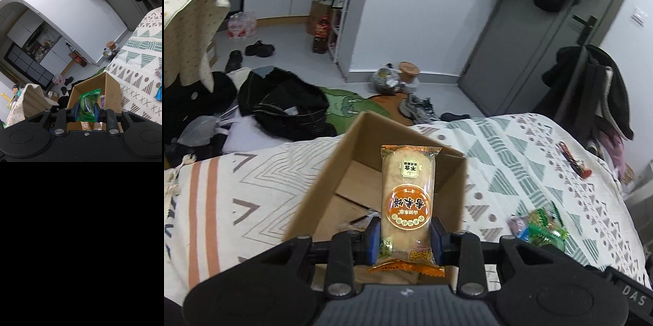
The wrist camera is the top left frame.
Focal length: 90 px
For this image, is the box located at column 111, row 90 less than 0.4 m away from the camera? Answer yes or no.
Yes

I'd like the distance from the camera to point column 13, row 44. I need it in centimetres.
221.7 cm

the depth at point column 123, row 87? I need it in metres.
0.297 m

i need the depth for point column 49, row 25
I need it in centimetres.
239.9 cm

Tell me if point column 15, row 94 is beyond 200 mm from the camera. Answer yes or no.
Yes

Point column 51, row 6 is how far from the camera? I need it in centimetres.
91.4 cm

